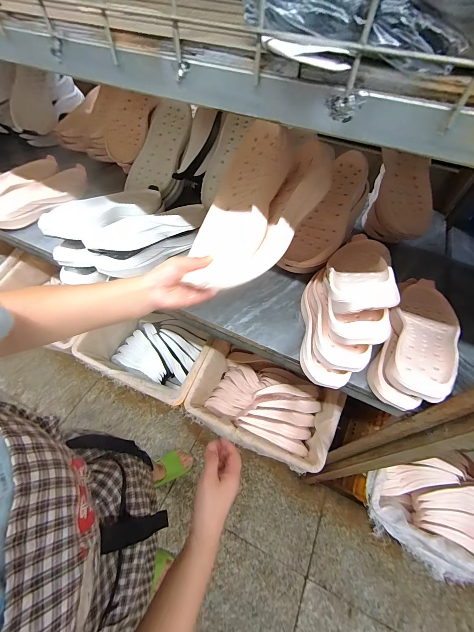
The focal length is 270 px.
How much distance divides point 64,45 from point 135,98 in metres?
0.585

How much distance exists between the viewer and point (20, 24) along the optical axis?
250mm

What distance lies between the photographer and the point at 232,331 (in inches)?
20.04

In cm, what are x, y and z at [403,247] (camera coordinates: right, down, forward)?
(42.7, -17.5, 68.2)

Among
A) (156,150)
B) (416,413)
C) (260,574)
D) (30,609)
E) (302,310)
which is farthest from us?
(260,574)

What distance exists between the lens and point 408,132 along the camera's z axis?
183 millimetres

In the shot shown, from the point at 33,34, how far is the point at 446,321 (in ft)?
2.196

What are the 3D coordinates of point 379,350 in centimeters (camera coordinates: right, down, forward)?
(24.9, 5.9, 46.4)

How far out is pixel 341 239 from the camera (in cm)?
51.7

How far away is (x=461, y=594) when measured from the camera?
40.43 inches

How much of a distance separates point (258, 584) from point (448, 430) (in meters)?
1.024

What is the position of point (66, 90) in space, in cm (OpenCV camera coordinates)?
(-58.5, -77.3, 91.0)

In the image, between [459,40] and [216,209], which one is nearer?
[459,40]

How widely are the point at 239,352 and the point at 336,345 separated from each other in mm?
764

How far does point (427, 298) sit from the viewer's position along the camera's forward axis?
0.513 m

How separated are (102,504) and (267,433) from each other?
0.600m

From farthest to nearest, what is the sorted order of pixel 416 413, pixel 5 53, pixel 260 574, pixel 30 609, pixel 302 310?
pixel 260 574 → pixel 302 310 → pixel 416 413 → pixel 5 53 → pixel 30 609

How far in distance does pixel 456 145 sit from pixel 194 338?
1.062 m

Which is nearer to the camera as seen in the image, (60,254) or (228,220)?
(228,220)

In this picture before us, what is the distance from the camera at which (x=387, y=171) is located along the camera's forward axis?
0.589 metres

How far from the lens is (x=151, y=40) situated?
0.691ft

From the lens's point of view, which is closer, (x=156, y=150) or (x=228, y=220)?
(x=228, y=220)

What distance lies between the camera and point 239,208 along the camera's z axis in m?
0.400
